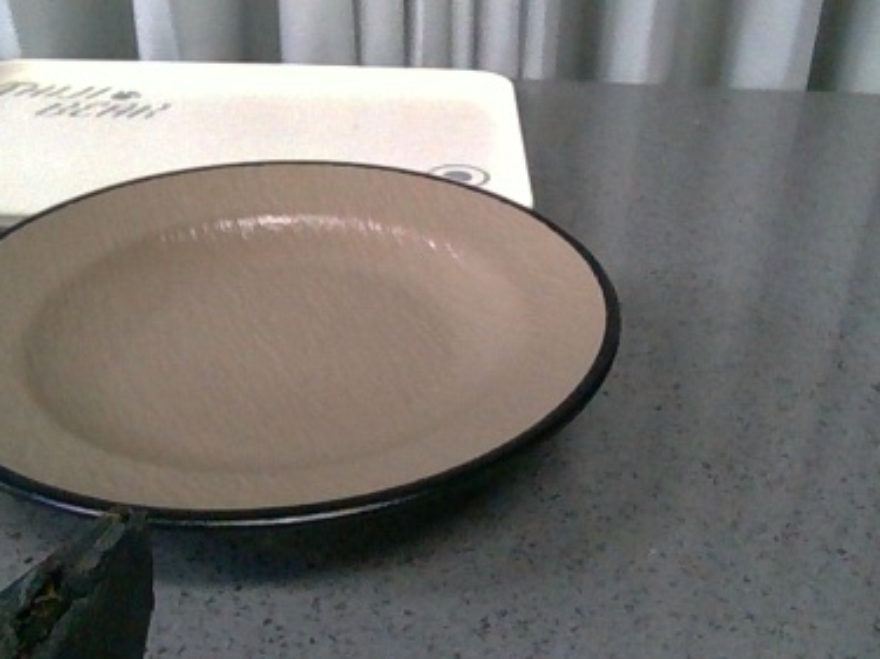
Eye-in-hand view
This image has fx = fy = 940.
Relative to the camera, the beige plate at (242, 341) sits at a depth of 13.0 in.
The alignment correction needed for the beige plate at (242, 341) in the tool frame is 3.0 in left and 3.9 in down.
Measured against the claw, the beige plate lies left.
